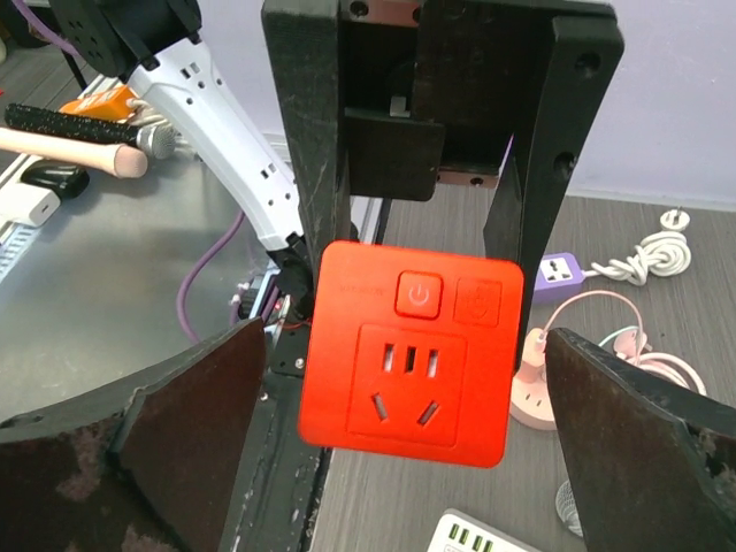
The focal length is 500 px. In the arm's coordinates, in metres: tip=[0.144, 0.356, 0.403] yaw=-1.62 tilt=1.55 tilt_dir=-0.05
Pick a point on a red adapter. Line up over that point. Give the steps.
Red adapter: at (415, 321)
Spot straight below the gripper: (403, 333)
Gap right in the image ≈ 0.004 m
Gap up in the image ≈ 0.000 m
Image right, in the arm's axes = (cos(yaw), sin(yaw)) = (cos(-1.62), sin(-1.62)) = (-0.049, -0.999)
Image up, in the arm's axes = (-sin(yaw), cos(yaw)) = (0.999, -0.049)
Move = gap right × image right + gap up × image up = 0.004 × (-0.049, -0.999) + 0.000 × (0.999, -0.049) = (0.000, -0.004) m
New position = tip + move = (0.144, 0.356) + (0.000, -0.004) = (0.144, 0.352) m
Distance to move = √(0.000² + (-0.004)²) = 0.004 m
Lined up to begin with (within 0.02 m)? 0.004 < 0.02, so yes
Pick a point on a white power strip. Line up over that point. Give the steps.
White power strip: at (459, 529)
Spot straight below the gripper: (403, 333)
Gap right in the image ≈ 0.055 m
Gap up in the image ≈ 0.016 m (measured parallel to the ground, though from here the point appears below the landing spot)
Image right, in the arm's axes = (cos(yaw), sin(yaw)) = (cos(-1.62), sin(-1.62)) = (-0.049, -0.999)
Image up, in the arm's axes = (-sin(yaw), cos(yaw)) = (0.999, -0.049)
Move = gap right × image right + gap up × image up = 0.055 × (-0.049, -0.999) + 0.016 × (0.999, -0.049) = (0.013, -0.056) m
New position = tip + move = (0.144, 0.356) + (0.013, -0.056) = (0.157, 0.300) m
Distance to move = √(0.013² + (-0.056)²) = 0.057 m
Lined up to begin with (within 0.02 m)? 0.057 ≥ 0.02, so no
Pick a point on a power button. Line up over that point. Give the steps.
Power button: at (419, 288)
Spot straight below the gripper: (403, 333)
Gap right in the image ≈ 0.005 m
Gap up in the image ≈ 0.007 m
Image right, in the arm's axes = (cos(yaw), sin(yaw)) = (cos(-1.62), sin(-1.62)) = (-0.049, -0.999)
Image up, in the arm's axes = (-sin(yaw), cos(yaw)) = (0.999, -0.049)
Move = gap right × image right + gap up × image up = 0.005 × (-0.049, -0.999) + 0.007 × (0.999, -0.049) = (0.007, -0.005) m
New position = tip + move = (0.144, 0.356) + (0.007, -0.005) = (0.151, 0.351) m
Distance to move = √(0.007² + (-0.005)²) = 0.009 m
Lined up to begin with (within 0.02 m)? 0.009 < 0.02, so yes
